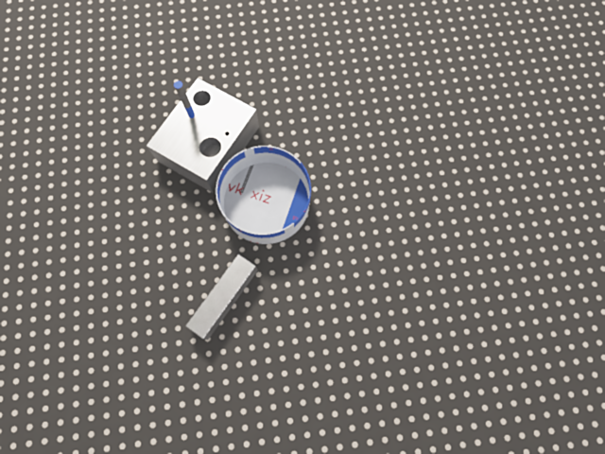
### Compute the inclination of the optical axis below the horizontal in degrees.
74°

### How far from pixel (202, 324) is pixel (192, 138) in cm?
20.8 centimeters

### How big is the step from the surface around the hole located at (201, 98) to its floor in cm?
1.8 centimeters

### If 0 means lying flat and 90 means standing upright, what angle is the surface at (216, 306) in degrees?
0°

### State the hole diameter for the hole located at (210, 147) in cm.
2.6 centimeters

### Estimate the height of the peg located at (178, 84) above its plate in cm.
5.9 centimeters

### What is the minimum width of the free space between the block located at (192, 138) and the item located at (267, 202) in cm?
0.9 centimeters

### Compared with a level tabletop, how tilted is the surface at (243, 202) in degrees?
0°

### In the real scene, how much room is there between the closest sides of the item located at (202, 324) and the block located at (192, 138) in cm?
8.8 centimeters

